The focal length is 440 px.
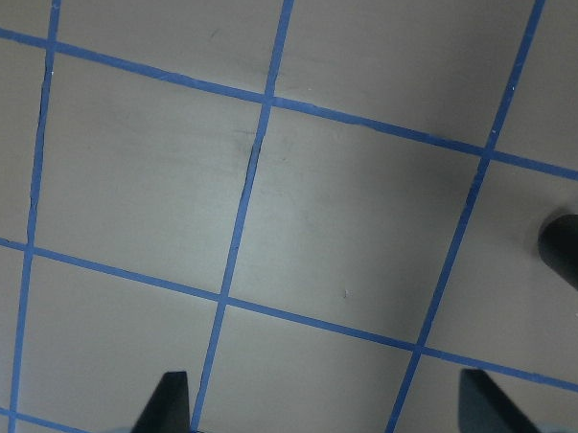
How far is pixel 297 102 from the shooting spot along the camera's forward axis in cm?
47.4

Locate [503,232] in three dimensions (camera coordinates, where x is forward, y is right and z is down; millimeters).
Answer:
(490, 237, 17)

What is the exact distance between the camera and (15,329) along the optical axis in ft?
1.835

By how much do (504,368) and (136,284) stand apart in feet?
1.481

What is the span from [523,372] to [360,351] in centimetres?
19.4

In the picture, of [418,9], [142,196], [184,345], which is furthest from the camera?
[184,345]

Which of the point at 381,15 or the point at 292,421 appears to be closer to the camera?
the point at 381,15

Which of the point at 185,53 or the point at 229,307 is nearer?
the point at 185,53

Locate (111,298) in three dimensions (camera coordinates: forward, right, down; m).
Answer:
(0.540, -0.217, 0.100)

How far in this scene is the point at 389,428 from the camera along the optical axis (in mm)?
554

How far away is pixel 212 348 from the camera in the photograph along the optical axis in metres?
0.546

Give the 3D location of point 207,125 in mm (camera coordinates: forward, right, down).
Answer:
(486, -89, -99)

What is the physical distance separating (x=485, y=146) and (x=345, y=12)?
202 millimetres

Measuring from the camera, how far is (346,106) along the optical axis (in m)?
0.472

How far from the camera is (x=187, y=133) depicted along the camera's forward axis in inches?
19.26

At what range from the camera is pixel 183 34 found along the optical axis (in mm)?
466

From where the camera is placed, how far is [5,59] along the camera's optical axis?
48.5 cm

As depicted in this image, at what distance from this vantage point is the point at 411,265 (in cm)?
50.5

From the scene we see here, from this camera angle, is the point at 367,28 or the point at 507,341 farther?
the point at 507,341

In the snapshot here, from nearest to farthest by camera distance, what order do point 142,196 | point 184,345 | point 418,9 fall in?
1. point 418,9
2. point 142,196
3. point 184,345

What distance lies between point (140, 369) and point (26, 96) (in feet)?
1.149

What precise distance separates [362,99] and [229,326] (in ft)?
1.003

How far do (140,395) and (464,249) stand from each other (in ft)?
1.441
